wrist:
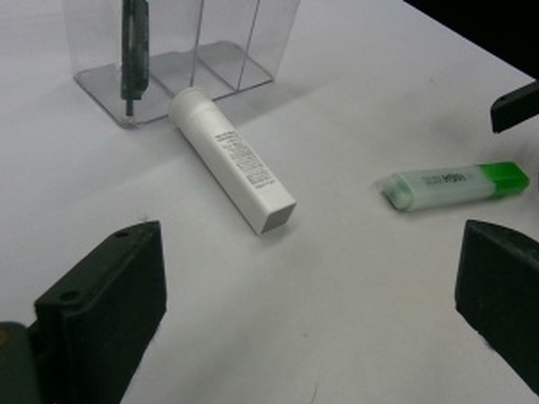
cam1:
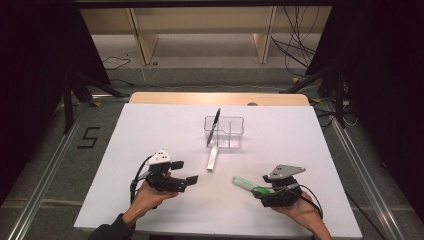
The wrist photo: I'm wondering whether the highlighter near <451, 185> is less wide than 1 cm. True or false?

false

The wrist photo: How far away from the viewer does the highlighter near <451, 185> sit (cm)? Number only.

24.3

